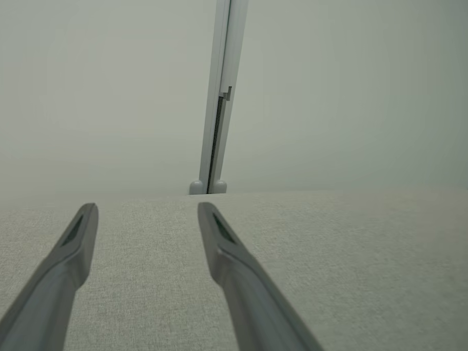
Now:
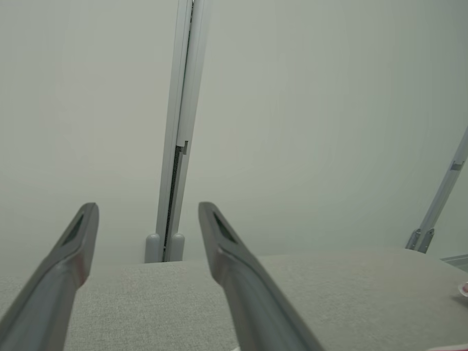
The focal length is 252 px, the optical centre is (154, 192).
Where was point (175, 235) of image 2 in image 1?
[218, 182]
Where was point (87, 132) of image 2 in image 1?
[136, 82]
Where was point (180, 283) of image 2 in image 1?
[227, 202]
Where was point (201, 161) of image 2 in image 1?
[244, 106]
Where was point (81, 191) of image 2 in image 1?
[131, 139]
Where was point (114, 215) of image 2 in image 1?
[160, 162]
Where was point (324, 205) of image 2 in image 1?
[373, 151]
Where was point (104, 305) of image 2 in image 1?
[164, 213]
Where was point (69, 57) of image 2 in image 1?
[118, 9]
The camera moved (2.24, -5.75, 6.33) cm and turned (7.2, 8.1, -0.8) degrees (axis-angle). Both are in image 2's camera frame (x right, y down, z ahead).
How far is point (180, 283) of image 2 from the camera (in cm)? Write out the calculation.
Same point in image 1: (227, 202)
Lens distortion: small
Without the rotation = (227, 202) rotated by (-7.2, -8.1, 0.8) degrees = (190, 234)
Shift in y = 234 - 283 = -49 px
Pixels from centre = 234 - 192 = 42 px
Depth = (focal length * move down - pixels from centre * move ahead) / shift = (252 * (-5.75) - 42 * 6.33) / (-49) = (-1449 - 265.86) / (-49) = -1714.86 / (-49) = 35.0 cm
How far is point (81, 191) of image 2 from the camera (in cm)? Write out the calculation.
Same point in image 1: (131, 139)
Lens distortion: small
Without the rotation = (131, 139) rotated by (-7.2, -8.1, 0.8) degrees = (96, 170)
Shift in y = 170 - 191 = -21 px
Pixels from centre = 170 - 192 = -22 px
Depth = (focal length * move down - pixels from centre * move ahead) / shift = (252 * (-5.75) - (-22) * 6.33) / (-21) = (-1449 - (-139.26)) / (-21) = -1309.74 / (-21) = 62.4 cm
